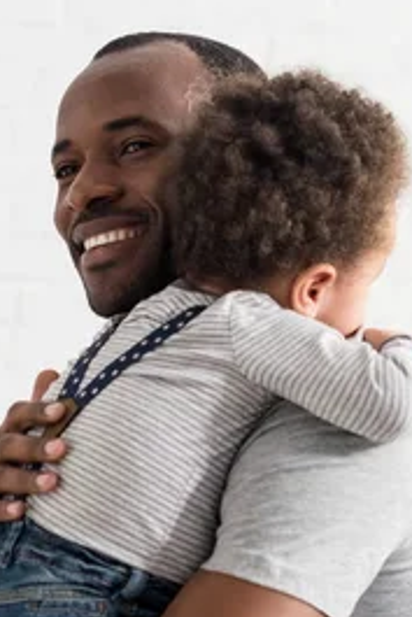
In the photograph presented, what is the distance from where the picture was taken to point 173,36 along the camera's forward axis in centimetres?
144

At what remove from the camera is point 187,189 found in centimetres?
126

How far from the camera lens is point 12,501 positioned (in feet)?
4.05

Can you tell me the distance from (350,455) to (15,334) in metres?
2.10

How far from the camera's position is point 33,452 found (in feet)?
4.01

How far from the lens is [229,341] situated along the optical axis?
117 centimetres

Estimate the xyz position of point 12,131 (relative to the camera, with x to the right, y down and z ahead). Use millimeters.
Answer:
(-344, -313, 3176)

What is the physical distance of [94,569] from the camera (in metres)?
1.16

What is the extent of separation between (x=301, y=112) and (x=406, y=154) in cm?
9

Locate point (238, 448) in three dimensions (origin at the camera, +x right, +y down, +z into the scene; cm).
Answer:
(2, 9, 118)

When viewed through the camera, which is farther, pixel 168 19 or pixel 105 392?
pixel 168 19

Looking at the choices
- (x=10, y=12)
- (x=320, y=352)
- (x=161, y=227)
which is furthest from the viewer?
(x=10, y=12)

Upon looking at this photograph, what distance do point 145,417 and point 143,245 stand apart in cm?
19

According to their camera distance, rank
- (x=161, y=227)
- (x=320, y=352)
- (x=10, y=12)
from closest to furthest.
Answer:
(x=320, y=352) → (x=161, y=227) → (x=10, y=12)

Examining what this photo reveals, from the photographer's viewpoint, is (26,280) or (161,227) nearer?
(161,227)

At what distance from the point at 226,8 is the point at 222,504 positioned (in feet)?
7.38

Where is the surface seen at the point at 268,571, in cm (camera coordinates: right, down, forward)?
(4, 16, 107)

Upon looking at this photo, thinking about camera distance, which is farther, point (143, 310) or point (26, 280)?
point (26, 280)

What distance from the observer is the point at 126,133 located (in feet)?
4.49

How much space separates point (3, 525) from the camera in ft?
4.04

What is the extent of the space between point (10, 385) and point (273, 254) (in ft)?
6.62

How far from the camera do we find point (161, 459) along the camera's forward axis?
45.6 inches

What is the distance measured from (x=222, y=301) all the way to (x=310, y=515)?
17 cm
